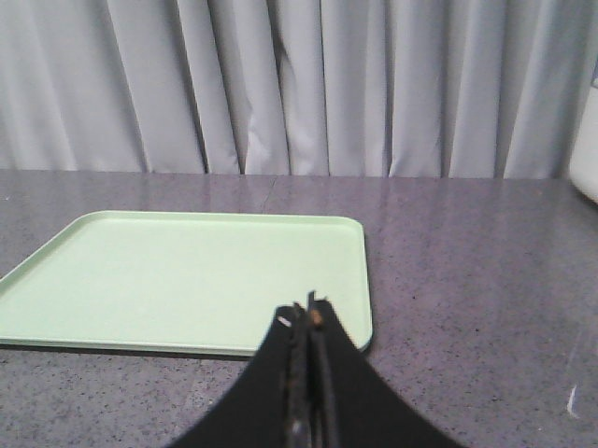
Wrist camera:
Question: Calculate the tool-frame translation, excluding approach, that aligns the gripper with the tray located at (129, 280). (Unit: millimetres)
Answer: 180 mm left and 165 mm down

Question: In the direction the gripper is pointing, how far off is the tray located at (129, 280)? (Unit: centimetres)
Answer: 32.9 cm

